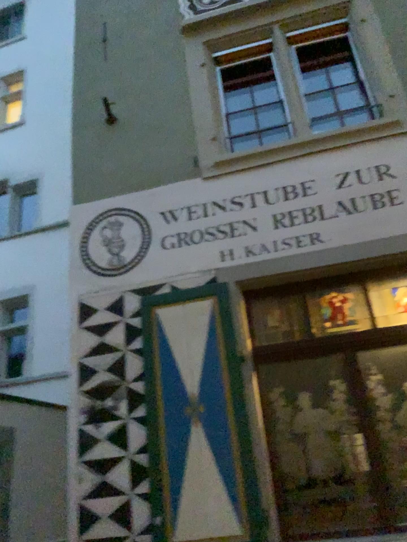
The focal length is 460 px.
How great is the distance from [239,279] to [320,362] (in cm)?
91

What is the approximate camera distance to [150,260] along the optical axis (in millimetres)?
4035

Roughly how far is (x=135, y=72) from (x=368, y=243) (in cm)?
308

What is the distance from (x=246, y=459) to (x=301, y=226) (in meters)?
1.86

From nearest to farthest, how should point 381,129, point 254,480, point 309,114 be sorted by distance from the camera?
point 254,480 → point 381,129 → point 309,114

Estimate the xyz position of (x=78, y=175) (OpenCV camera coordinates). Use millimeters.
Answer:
(-1268, -917, 4652)

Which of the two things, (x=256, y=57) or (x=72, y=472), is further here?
(x=256, y=57)

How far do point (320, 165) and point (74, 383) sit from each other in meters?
2.79

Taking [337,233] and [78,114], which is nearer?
[337,233]

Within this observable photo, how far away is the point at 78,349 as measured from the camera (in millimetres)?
3867

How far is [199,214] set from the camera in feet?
13.4

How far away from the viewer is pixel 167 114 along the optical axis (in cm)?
465

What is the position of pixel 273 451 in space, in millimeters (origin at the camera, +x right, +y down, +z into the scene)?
(529, 1386, 3396)

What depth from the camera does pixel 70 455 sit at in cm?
360

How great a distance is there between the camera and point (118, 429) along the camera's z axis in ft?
11.6

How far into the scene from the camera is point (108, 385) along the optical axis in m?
3.69

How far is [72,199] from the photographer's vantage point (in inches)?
180

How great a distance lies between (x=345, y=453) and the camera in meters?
3.28

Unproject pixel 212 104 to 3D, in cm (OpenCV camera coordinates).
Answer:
(9, -163, 457)

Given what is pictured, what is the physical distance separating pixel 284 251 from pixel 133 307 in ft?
4.42

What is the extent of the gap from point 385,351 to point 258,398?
1030 millimetres

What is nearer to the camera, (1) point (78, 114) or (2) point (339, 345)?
(2) point (339, 345)

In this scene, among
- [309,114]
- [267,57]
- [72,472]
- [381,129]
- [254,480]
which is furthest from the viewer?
[267,57]
